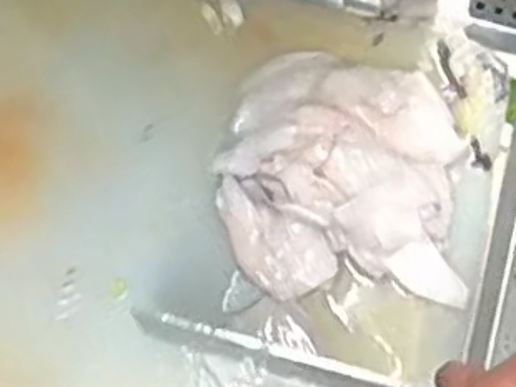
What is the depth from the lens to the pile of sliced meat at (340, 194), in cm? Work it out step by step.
Opposite edges: (214, 159), (464, 159)
Physical span parallel to the image plane ~ 16.2 cm
Apparent span = 464 - 214 = 250 px
Focal length ~ 950 px
Distance = focal length * physical span / apparent span = 950 * 16.2 / 250 = 61.6 cm
